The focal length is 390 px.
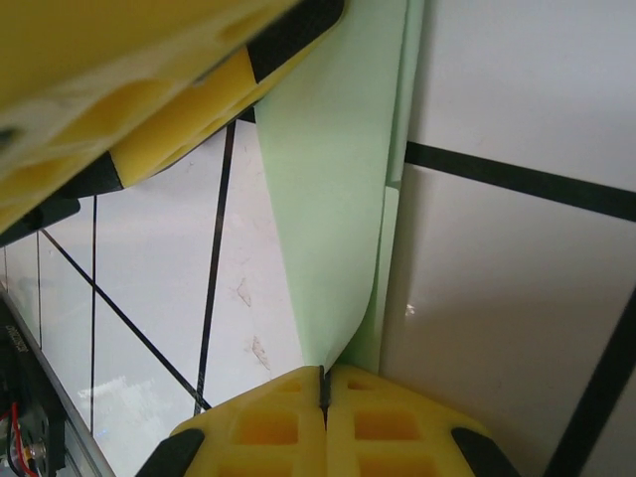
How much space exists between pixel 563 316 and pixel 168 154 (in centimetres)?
8.2

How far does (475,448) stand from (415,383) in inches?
0.96

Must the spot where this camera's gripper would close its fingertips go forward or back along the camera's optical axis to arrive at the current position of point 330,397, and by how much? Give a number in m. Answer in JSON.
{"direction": "back", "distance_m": 0.020}

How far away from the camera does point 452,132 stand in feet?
0.231

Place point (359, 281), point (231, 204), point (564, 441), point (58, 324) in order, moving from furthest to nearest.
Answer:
1. point (58, 324)
2. point (231, 204)
3. point (359, 281)
4. point (564, 441)

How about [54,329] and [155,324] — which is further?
[54,329]

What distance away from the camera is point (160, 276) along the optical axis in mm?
150

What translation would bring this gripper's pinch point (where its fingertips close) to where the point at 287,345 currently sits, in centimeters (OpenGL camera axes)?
(-1.0, 0.7, -1.3)

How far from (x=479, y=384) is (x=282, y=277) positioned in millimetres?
53

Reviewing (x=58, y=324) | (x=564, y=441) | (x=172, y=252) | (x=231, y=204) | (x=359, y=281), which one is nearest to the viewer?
(x=564, y=441)

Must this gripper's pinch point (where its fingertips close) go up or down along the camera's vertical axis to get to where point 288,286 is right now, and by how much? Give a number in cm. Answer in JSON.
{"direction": "up", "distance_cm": 2.3}

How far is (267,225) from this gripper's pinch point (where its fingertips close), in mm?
44

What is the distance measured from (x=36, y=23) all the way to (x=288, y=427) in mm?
68

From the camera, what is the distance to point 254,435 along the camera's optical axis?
2.83 inches

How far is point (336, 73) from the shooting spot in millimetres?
81

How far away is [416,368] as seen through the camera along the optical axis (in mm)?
81

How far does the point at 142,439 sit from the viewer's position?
0.180 metres

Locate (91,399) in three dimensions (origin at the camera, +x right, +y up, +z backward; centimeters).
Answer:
(-13.0, -9.1, -22.4)

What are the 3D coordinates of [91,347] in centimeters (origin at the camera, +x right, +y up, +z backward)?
(-12.4, -5.7, -21.4)

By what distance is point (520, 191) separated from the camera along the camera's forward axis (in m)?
0.064

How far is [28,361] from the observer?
299 millimetres

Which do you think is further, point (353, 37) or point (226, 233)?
point (226, 233)

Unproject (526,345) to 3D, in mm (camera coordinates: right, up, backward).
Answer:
(35, -17, -66)

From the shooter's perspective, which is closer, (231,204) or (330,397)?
(330,397)

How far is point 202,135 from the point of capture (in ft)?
0.297

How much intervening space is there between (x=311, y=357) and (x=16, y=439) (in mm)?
338

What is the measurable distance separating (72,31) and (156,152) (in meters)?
0.065
